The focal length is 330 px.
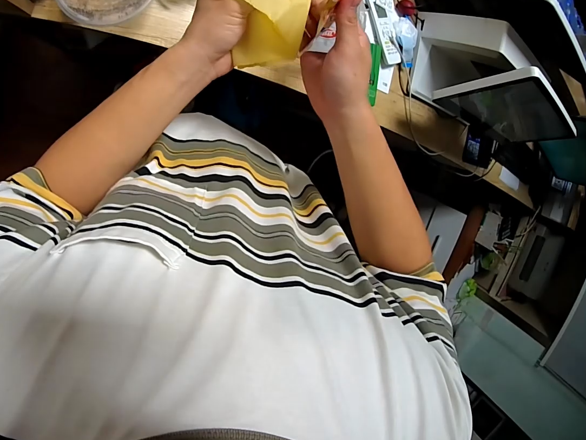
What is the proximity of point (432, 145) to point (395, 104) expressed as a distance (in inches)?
7.21

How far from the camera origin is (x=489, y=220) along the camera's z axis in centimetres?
145.0

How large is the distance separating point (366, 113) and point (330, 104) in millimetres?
38

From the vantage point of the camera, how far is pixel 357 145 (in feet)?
1.076

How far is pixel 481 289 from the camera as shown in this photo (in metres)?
1.676

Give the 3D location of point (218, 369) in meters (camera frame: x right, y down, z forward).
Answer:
(-0.035, 0.080, 0.161)

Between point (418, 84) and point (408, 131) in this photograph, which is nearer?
point (418, 84)

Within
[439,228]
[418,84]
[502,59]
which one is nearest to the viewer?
[502,59]

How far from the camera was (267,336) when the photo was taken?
0.192 meters

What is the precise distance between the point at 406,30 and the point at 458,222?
115.7 cm

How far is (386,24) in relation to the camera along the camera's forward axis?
0.621m

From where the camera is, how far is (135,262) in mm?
195

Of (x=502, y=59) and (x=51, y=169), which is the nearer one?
(x=51, y=169)

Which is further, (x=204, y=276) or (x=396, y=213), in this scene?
(x=396, y=213)

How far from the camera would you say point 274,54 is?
28.1 centimetres

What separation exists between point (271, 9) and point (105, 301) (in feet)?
0.856

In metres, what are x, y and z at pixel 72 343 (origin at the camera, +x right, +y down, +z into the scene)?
(-0.113, 0.073, 0.143)

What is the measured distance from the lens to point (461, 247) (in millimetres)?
1536

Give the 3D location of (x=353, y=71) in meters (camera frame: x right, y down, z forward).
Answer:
(0.059, -0.128, 0.274)

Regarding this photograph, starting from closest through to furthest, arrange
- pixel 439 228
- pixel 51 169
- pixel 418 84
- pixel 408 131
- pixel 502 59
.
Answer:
pixel 51 169 < pixel 502 59 < pixel 418 84 < pixel 408 131 < pixel 439 228

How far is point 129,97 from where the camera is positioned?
0.275 meters

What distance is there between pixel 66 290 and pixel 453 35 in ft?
2.506

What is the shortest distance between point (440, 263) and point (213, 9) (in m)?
1.566
